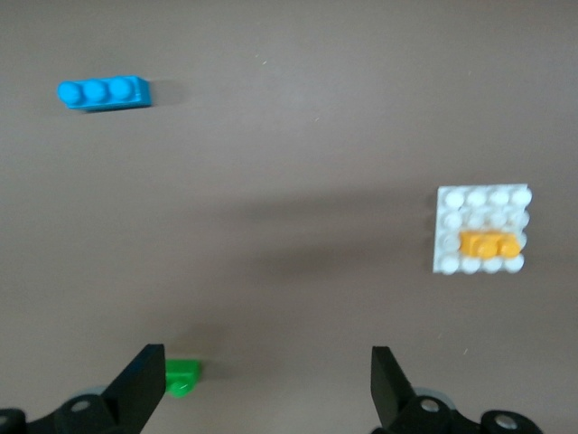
Q: How far must the fingertips go to be at the yellow block at <479, 244> in m?
A: 0.409 m away.
Q: How far ahead, along the approach direction, is the blue brick at <123, 90> from the gripper fingers in m?
A: It's 0.276 m.
Q: For alignment with the blue brick at <123, 90>, how should the TCP move across and up or down in its own frame in m?
A: Roughly 0.195 m to the left and 0.197 m up.
